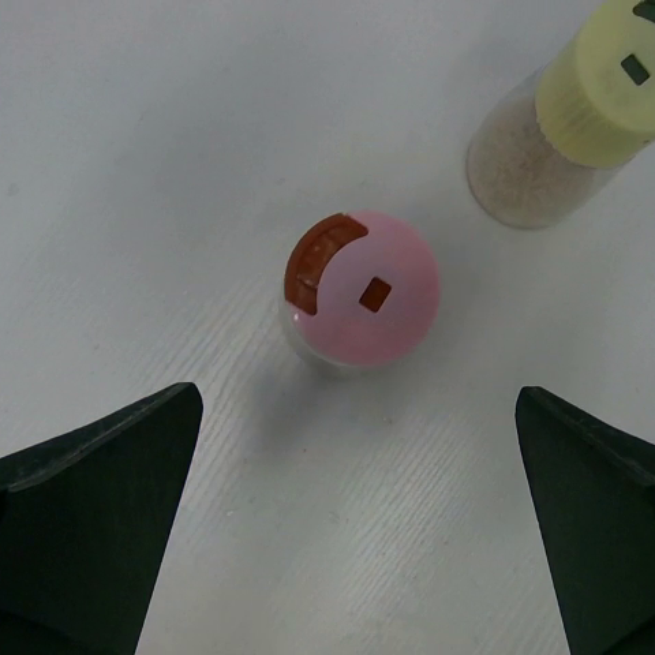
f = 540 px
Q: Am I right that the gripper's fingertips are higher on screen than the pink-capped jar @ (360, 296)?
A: no
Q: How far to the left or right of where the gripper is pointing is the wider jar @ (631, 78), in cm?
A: right by 8.6
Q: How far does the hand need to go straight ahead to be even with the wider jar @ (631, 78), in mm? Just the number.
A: 89
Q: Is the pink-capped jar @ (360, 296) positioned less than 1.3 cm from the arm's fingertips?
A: no
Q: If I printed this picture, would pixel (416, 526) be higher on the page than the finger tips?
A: no
